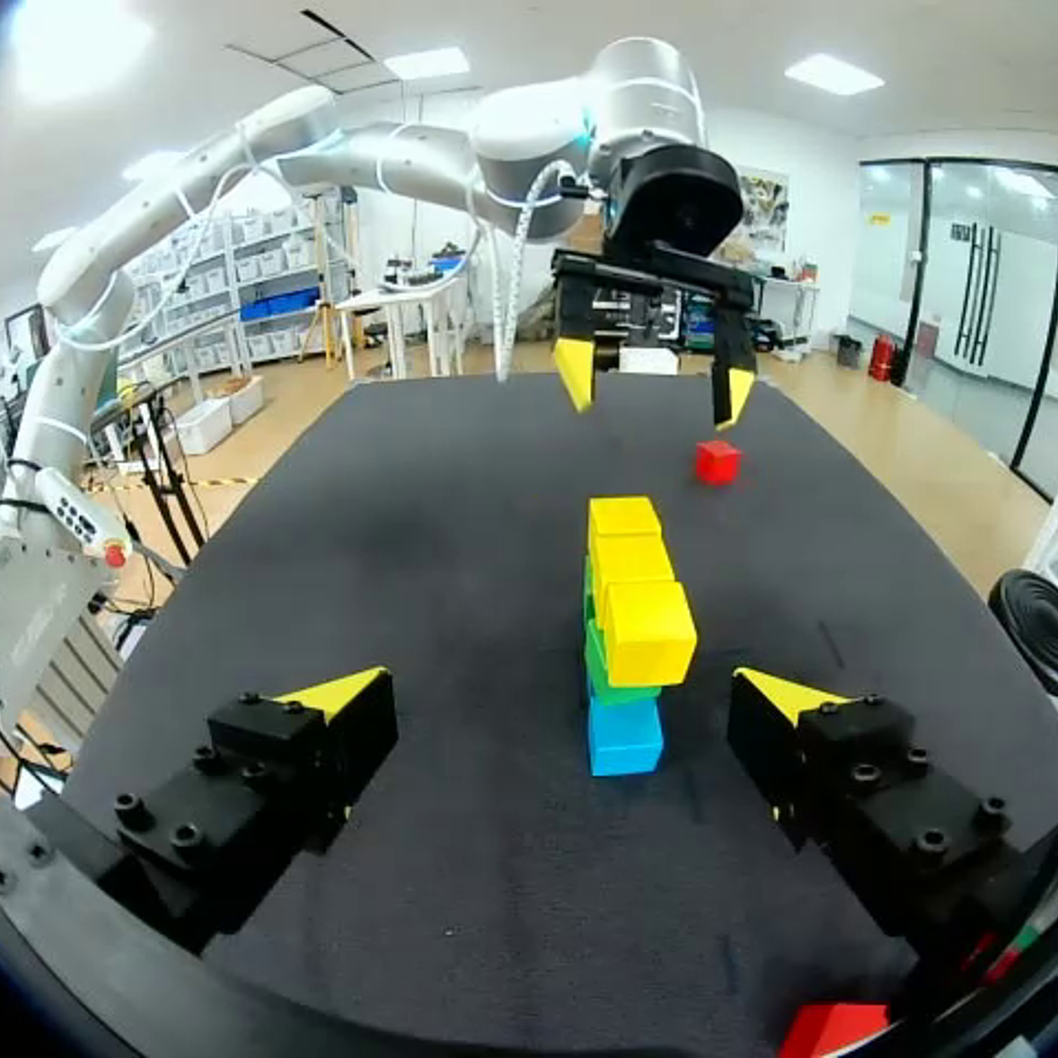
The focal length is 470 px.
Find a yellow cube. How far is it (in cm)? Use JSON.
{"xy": [649, 633], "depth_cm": 16.1}
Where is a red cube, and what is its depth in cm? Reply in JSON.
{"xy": [719, 461], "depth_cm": 41.7}
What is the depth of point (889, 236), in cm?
327.5
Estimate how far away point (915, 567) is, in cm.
32.3
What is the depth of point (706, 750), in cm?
20.7
